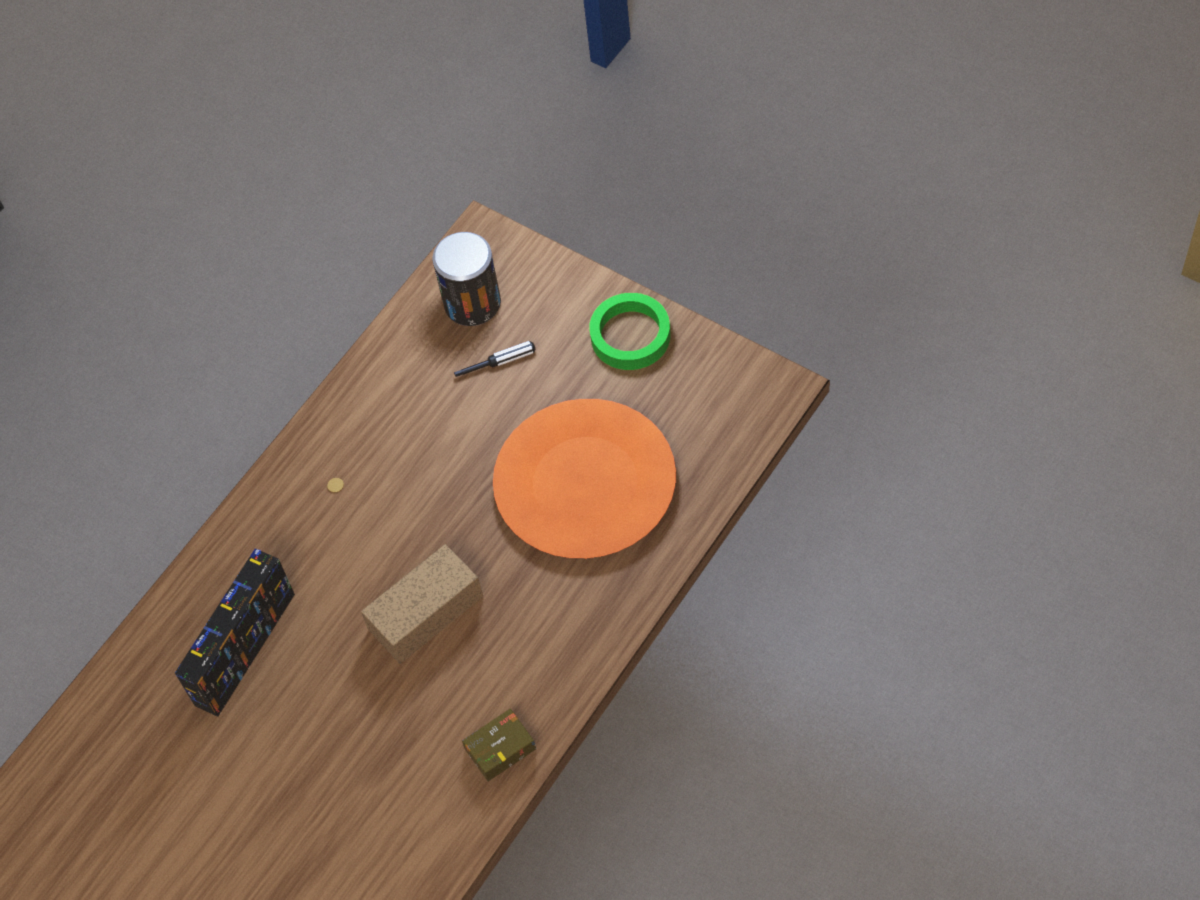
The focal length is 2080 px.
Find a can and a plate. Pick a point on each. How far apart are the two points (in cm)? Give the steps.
Can: pixel (467, 278), depth ≈ 257.4 cm
Plate: pixel (584, 478), depth ≈ 253.6 cm
Difference across the image ≈ 28.6 cm
Depth difference = 257.4 − 253.6 = 3.8 cm
Total distance = √(difference across the image² + depth difference²) = √(28.6² + 3.8²) = 28.9 cm
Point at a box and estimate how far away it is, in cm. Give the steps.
Location: (235, 632)
Opposite edges: (192, 701), (279, 561)
Size in pixels = √((279 − 192)² + (701 − 561)²) = 165 px
Physical size ≈ 18.7 cm
Depth = focal length × physical size ÷ size in pixels = 2080 × 18.7 ÷ 165 = 235.7 cm
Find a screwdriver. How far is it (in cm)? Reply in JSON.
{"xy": [501, 357], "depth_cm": 262.0}
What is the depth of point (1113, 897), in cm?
319.1
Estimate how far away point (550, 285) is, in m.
2.690
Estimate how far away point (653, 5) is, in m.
4.172
